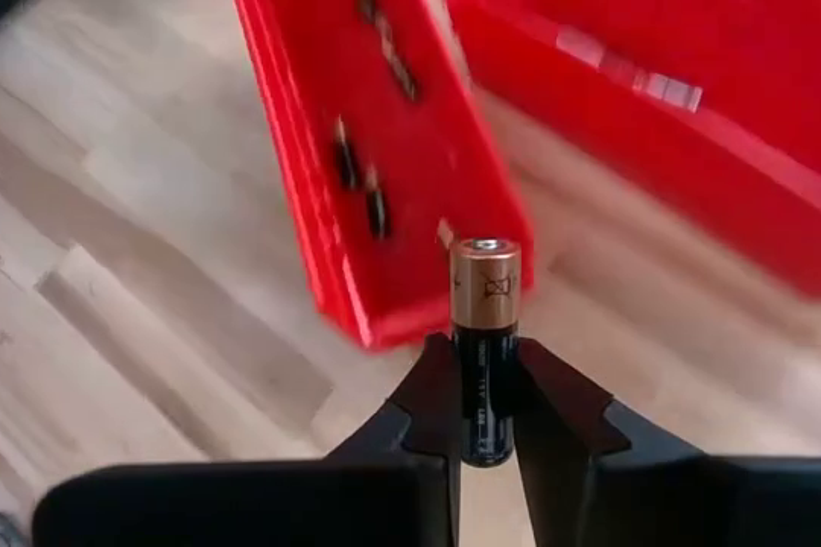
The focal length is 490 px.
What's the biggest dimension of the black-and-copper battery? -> 0.044 meters
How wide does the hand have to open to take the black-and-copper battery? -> 0.011 meters
